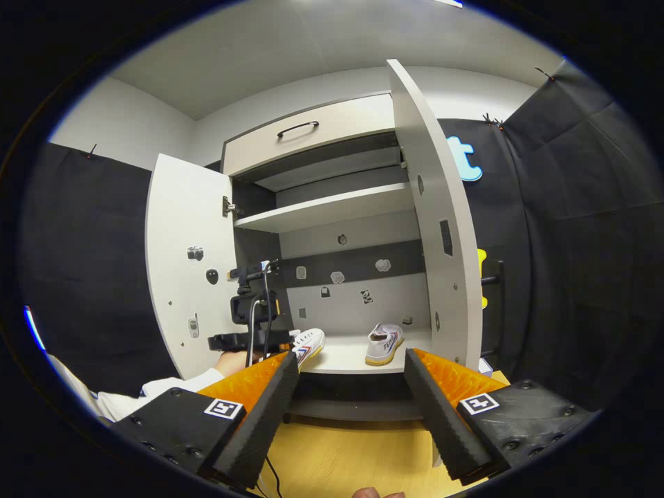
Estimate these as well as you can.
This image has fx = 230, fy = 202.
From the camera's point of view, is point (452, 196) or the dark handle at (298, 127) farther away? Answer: That's the dark handle at (298, 127).
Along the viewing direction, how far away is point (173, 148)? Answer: Roughly 1284 millimeters from the viewpoint.
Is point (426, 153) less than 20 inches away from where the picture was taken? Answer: Yes.
